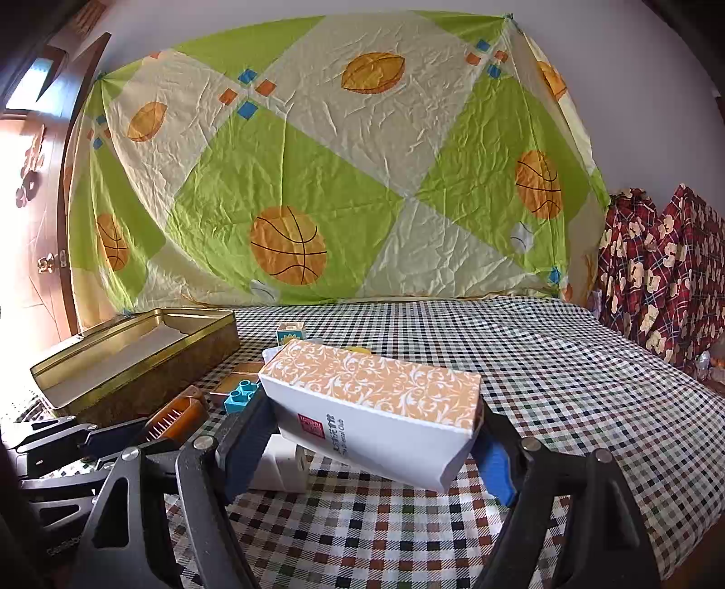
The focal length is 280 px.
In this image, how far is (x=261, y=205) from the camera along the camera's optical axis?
0.490 m

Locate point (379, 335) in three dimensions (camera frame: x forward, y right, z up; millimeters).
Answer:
(396, 19, -34)

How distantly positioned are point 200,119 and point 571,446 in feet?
2.595

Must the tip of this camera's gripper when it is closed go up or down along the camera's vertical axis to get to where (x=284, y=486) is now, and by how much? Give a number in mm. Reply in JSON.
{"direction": "down", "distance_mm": 66}

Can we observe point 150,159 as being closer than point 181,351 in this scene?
No

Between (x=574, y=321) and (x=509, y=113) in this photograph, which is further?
(x=509, y=113)

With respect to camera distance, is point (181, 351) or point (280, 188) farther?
point (280, 188)

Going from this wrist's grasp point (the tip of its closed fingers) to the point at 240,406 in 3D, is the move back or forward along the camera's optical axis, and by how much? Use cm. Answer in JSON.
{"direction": "forward", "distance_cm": 4.2}

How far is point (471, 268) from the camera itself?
0.532 metres

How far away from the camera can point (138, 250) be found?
506mm

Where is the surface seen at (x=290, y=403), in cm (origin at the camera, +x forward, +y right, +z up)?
(9.5, -2.7, -3.3)

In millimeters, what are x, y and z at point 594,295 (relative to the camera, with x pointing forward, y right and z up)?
(546, 595, 44)

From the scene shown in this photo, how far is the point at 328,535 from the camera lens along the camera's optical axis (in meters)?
0.111

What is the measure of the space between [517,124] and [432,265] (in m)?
0.396

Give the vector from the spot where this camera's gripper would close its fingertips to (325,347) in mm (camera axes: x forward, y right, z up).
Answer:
(-22, -17, 23)

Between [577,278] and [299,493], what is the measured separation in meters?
0.709

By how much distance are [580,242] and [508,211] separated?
245mm

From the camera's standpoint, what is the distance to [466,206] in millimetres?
501

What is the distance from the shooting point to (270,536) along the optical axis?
0.350 ft

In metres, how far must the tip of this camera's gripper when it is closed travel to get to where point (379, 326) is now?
0.308

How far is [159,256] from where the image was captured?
0.523m

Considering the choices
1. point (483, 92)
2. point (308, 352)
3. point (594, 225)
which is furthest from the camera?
point (594, 225)

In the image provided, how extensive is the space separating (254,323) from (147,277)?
14.15 inches

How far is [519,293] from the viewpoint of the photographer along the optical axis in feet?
1.775

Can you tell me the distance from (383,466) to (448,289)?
49.2cm

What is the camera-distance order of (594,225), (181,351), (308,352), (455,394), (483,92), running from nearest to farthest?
(455,394) → (308,352) → (181,351) → (483,92) → (594,225)

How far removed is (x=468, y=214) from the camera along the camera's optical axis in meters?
0.505
